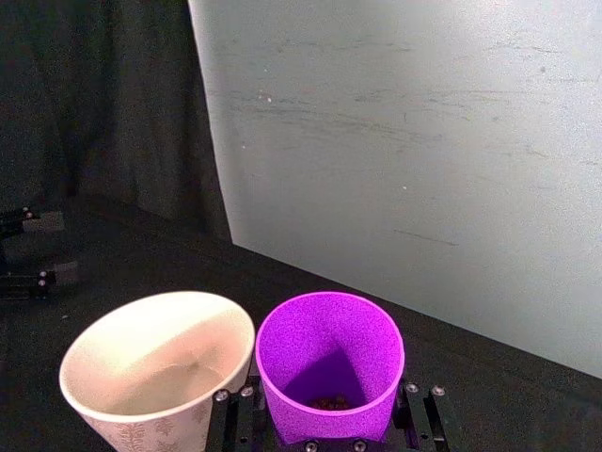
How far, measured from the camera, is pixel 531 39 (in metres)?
0.517

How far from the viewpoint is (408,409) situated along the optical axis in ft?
0.426

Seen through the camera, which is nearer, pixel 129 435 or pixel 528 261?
pixel 129 435

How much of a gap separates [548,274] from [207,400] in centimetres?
60.4

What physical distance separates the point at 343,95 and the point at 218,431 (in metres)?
0.682

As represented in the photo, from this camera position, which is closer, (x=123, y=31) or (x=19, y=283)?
(x=19, y=283)

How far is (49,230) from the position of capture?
0.379m

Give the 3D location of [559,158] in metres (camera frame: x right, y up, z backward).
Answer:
(0.385, 0.101, -0.545)

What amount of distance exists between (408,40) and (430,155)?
19.5cm

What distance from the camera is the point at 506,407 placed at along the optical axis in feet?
1.026

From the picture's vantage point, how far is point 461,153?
2.040 feet

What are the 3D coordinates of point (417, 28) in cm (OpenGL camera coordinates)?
(19.0, 32.2, -59.9)

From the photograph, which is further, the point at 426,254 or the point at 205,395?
the point at 426,254

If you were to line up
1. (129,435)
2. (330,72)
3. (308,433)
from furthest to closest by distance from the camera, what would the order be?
(330,72) → (129,435) → (308,433)

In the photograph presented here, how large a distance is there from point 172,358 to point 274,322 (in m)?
0.229

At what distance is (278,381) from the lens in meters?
0.156

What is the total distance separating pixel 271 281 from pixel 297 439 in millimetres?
368

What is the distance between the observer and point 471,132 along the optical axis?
60.3cm

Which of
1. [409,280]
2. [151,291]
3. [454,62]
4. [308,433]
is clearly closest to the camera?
[308,433]

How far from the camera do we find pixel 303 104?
2.527ft

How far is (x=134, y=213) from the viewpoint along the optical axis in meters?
0.708

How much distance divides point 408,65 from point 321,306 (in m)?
0.587

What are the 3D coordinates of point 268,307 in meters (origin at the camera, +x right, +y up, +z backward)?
(-0.038, -0.095, -0.437)
